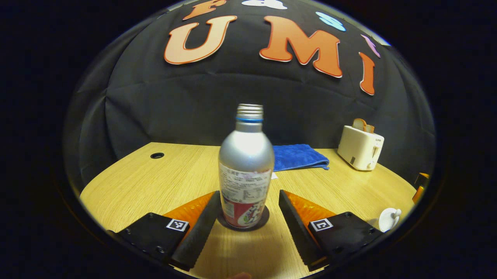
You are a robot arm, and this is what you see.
Q1. Provide the 3D position vector of the bottle in the camera's frame, axes x right, y down, z forward, in metres.
A1. [-0.002, 0.009, 0.101]

